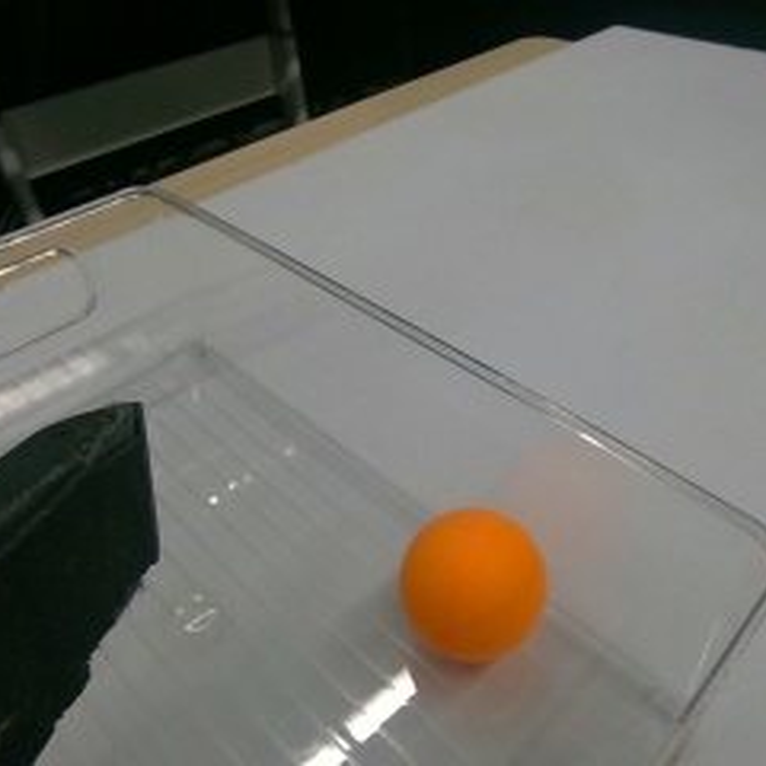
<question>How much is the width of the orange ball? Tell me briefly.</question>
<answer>The orange ball is approximately 3.8 centimeters in width.</answer>
